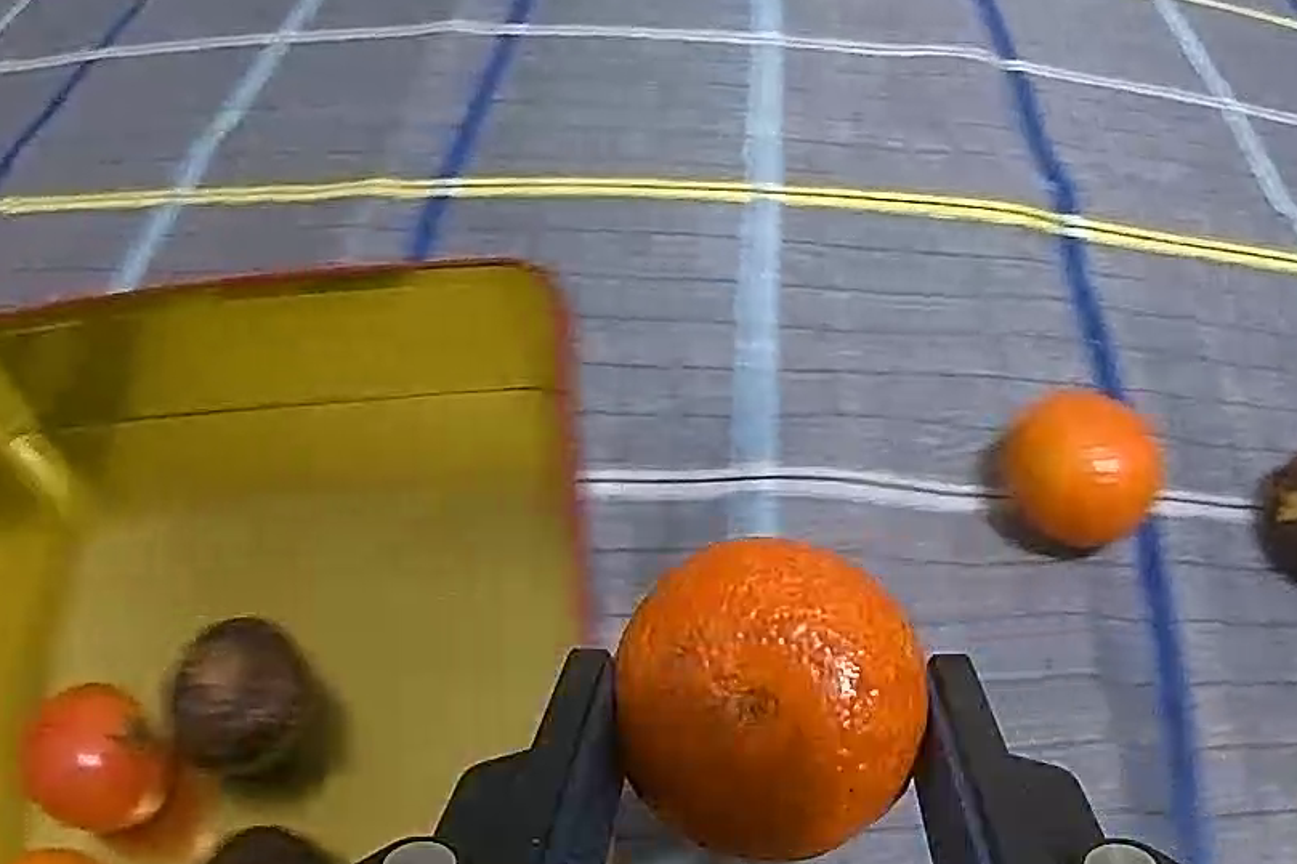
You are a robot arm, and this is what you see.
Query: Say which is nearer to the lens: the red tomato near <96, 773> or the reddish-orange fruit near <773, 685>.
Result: reddish-orange fruit
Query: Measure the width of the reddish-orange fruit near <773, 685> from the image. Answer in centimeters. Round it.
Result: 3
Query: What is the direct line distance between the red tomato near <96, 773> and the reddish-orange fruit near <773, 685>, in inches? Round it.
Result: 6
